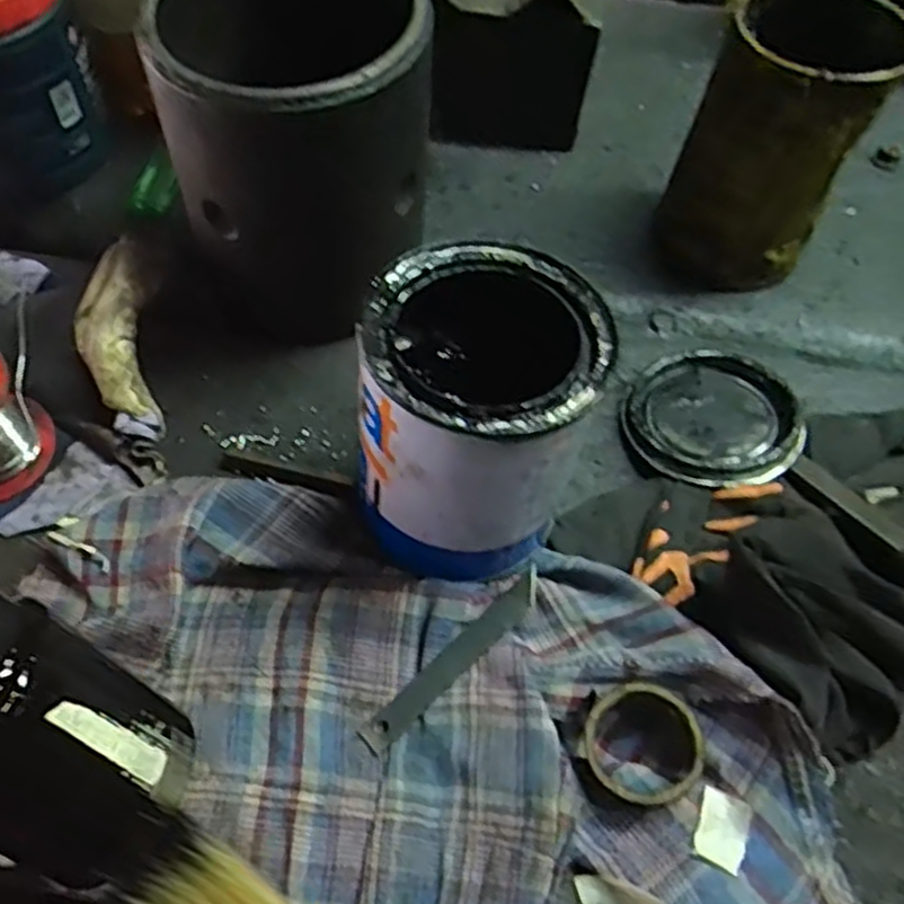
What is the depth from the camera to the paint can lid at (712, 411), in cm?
35.8
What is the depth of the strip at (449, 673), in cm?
30.6
